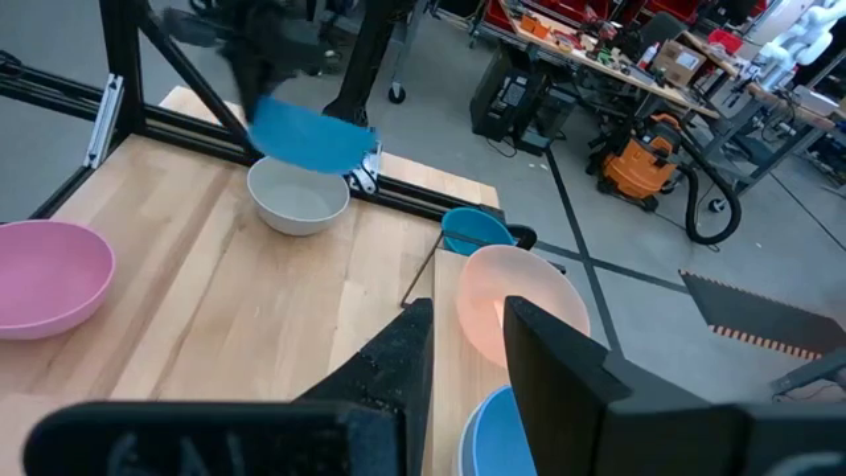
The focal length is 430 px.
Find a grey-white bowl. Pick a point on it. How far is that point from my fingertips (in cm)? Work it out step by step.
Where the fingertips would meet: at (465, 314), depth: about 10.9 cm
Grey-white bowl: at (299, 196), depth: about 79.6 cm
Forward = object depth - fingertip depth = 79.6 - 10.9 = 68.7 cm
Right of the fingertips: about -24.3 cm
Down from the fingertips: about -10.2 cm
Total distance = sqrt(forward^2 + right^2 + down^2) = sqrt(68.7^2 + (-24.3)^2 + (-10.2)^2) = 73.6 cm
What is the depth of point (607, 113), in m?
3.310
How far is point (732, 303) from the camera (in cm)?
276.4
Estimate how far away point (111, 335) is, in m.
0.517
